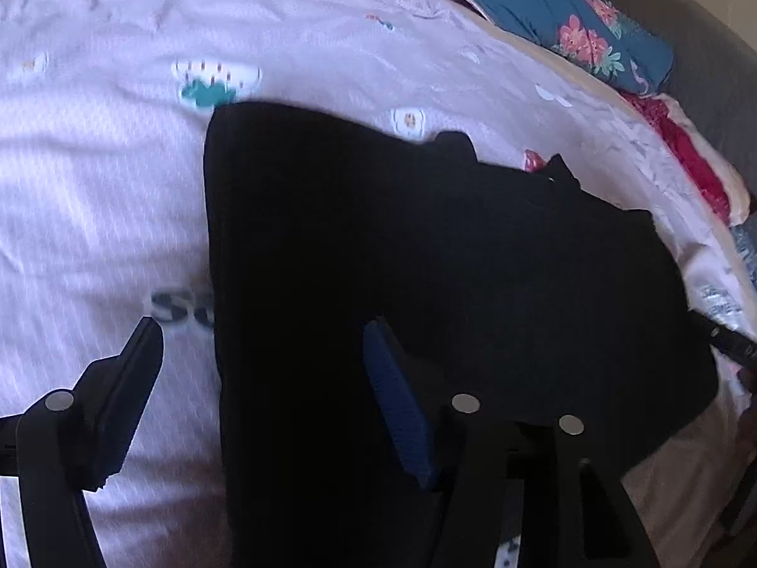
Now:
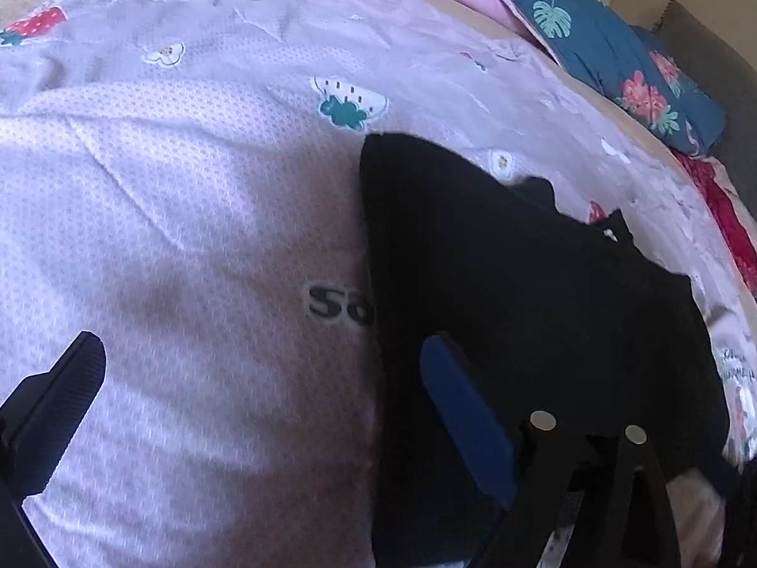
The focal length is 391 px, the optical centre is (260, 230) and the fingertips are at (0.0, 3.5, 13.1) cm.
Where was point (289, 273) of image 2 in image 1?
[131, 281]
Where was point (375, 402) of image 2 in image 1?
[219, 419]
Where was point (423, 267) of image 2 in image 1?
[279, 255]
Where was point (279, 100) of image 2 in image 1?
[131, 94]
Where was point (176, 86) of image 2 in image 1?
[27, 100]
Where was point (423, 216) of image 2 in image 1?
[281, 194]
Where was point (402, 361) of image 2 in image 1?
[245, 364]
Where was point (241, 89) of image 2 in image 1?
[88, 90]
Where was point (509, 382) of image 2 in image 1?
[425, 363]
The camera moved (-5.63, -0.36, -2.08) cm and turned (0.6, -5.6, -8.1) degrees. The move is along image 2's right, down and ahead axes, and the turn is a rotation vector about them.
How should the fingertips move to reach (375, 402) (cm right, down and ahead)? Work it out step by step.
Match in image 1: (219, 419)
Lens distortion: too large to triangulate
Depth by eye ≈ 15.3 cm
Right of the camera ≈ 5.0 cm
Down from the camera ≈ 7.5 cm
Offset = (right, down, depth) - fingertips = (5.0, 7.5, 15.3) - (0.0, 3.5, 13.1) = (5.0, 4.0, 2.2) cm
If I closed now, would that point be between the fingertips? no
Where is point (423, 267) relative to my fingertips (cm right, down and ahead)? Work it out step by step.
Match in image 1: (279, 255)
Lens distortion: too large to triangulate
Depth by eye ≈ 17.5 cm
Right of the camera ≈ 7.8 cm
Down from the camera ≈ 1.8 cm
Offset = (right, down, depth) - fingertips = (7.8, 1.8, 17.5) - (0.0, 3.5, 13.1) = (7.8, -1.7, 4.4) cm
If I closed now, would that point be between the fingertips? no
